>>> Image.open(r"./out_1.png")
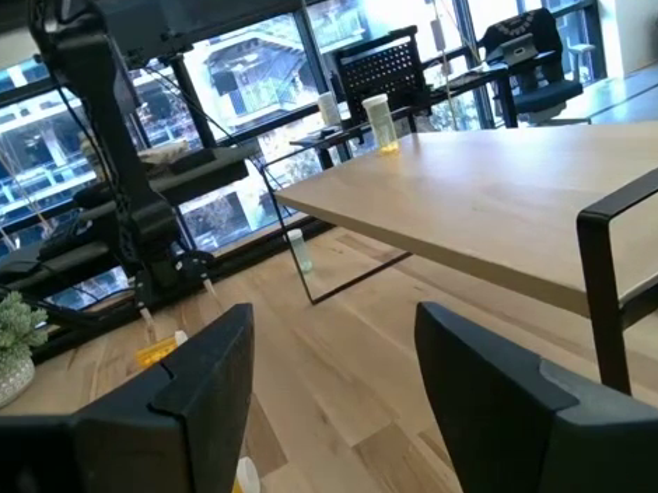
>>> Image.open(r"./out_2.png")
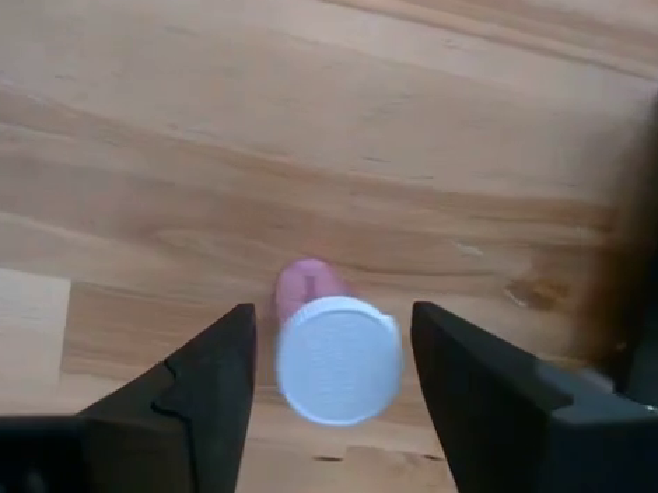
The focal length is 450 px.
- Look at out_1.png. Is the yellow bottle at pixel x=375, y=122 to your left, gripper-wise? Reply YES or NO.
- NO
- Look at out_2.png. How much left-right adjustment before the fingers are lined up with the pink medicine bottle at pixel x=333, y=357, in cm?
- 0.3 cm to the left
